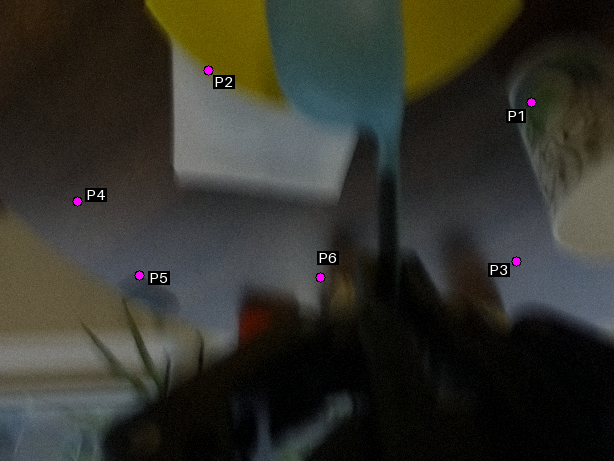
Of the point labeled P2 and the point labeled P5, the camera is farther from the point labeled P5.
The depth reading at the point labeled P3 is 47.1 centimetres.
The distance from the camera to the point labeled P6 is 47.6 centimetres.
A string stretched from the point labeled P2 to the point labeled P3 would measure 35.8 centimetres.
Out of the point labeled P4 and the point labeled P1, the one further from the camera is the point labeled P4.
